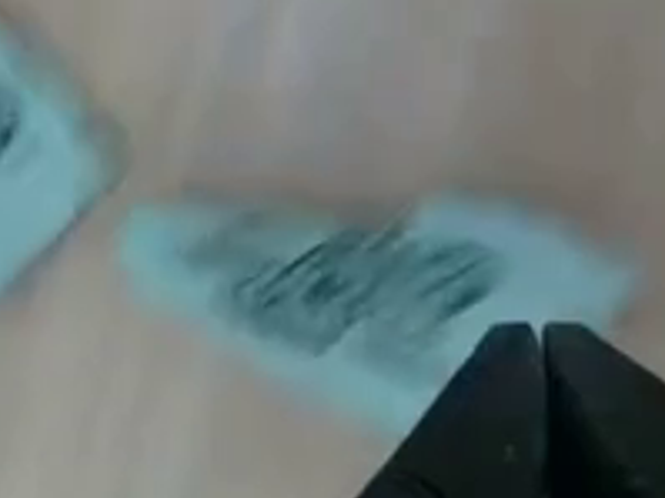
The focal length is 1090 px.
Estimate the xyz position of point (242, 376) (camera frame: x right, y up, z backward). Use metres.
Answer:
(-0.012, -0.017, -0.149)

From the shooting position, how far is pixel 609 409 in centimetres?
8.4

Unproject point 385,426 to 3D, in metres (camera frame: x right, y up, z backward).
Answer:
(0.008, -0.023, -0.147)

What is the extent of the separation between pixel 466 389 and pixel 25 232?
0.254ft

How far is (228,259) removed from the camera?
0.475 ft

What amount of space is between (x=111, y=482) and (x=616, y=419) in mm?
93

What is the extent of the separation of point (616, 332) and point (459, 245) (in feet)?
0.08

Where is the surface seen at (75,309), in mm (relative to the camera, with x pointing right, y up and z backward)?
(-34, -8, -151)

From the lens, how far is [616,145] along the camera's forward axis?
0.13 metres

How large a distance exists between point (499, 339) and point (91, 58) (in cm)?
7.0

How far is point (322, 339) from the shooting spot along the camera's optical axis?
0.14 meters

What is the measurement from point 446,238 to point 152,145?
0.04 meters

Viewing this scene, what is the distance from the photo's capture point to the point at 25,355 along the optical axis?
0.507 ft

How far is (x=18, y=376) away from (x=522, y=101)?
0.08 m

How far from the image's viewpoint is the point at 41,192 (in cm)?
14.5

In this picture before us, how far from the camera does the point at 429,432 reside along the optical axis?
0.08 meters

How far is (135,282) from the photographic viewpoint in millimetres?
149

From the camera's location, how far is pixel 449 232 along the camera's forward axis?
0.14 meters
